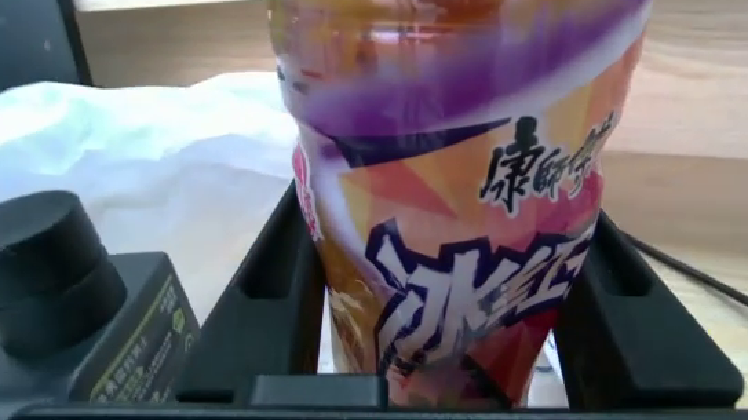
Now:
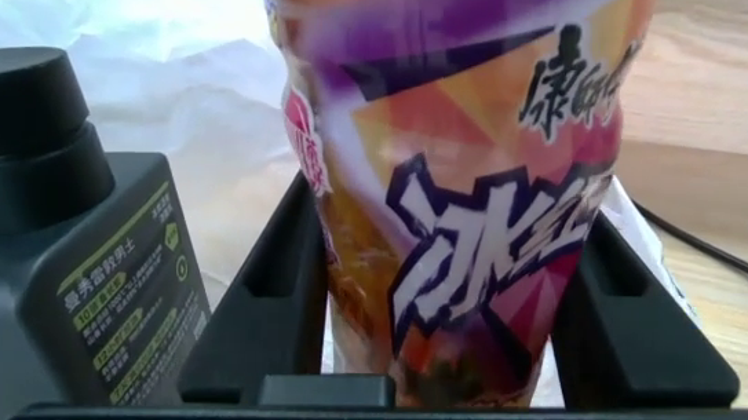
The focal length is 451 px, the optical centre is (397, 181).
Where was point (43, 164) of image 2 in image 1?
[69, 295]
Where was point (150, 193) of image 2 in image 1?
[157, 291]
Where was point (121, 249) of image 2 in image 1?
[137, 347]
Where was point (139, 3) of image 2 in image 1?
[132, 114]
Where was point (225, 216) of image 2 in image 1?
[225, 272]
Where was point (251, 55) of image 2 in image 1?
[239, 141]
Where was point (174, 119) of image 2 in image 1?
[171, 196]
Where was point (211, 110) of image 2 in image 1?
[203, 183]
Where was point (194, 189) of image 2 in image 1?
[195, 251]
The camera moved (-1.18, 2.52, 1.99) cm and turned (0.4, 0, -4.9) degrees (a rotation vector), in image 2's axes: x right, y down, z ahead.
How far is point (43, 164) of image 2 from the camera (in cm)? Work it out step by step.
Same point in image 1: (69, 295)
Lens distortion: small
Without the rotation = (69, 295) rotated by (-0.4, 0, 4.9) degrees = (60, 270)
Disparity in y = 270 - 164 = 106 px
Pixels from centre = 270 - 181 = 89 px
Depth = (focal length * move down - pixels from centre * move ahead) / disparity = (451 * 2.52 - 89 * 1.99) / 106 = (1136.52 - 177.11) / 106 = 959.41 / 106 = 9.1 cm
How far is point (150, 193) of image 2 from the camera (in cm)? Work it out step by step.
Same point in image 1: (157, 291)
Lens distortion: small
Without the rotation = (157, 291) rotated by (-0.4, 0, 4.9) degrees = (148, 273)
Disparity in y = 273 - 193 = 80 px
Pixels from centre = 273 - 181 = 92 px
Depth = (focal length * move down - pixels from centre * move ahead) / disparity = (451 * 2.52 - 92 * 1.99) / 80 = (1136.52 - 183.08) / 80 = 953.44 / 80 = 11.9 cm
